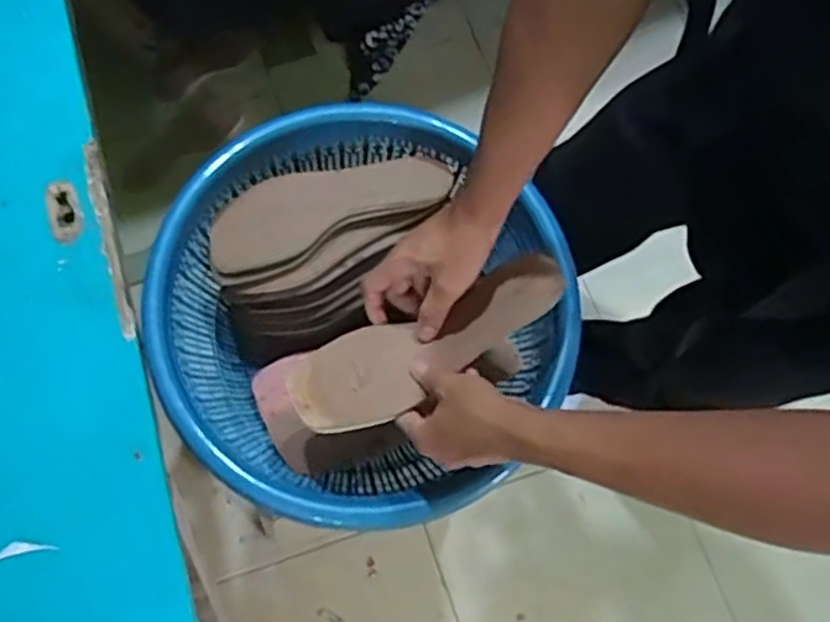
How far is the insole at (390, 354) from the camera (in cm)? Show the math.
Edges: (294, 408), (565, 286)
Physical span ~ 24.4 cm
Apparent span = sqrt((565 - 294)**2 + (408 - 286)**2) = 297 px
Focal length ~ 740 px
Depth = focal length * physical span / apparent span = 740 * 24.4 / 297 = 60.8 cm
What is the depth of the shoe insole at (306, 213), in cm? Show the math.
Edges: (210, 258), (447, 166)
Physical span ~ 25.4 cm
Apparent span = sqrt((447 - 210)**2 + (258 - 166)**2) = 254 px
Depth = focal length * physical span / apparent span = 740 * 25.4 / 254 = 74.0 cm
